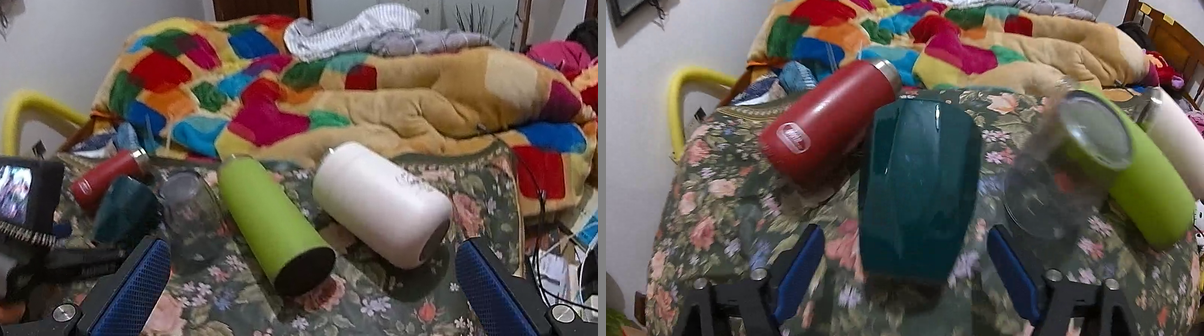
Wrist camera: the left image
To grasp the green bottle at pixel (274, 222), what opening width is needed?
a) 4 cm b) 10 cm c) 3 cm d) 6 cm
d
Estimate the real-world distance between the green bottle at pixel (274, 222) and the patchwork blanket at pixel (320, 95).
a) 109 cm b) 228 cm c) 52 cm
c
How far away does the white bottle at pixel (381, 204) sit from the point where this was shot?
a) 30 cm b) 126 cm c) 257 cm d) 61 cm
a
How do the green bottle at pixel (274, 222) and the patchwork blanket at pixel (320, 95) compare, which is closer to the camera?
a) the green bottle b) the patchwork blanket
a
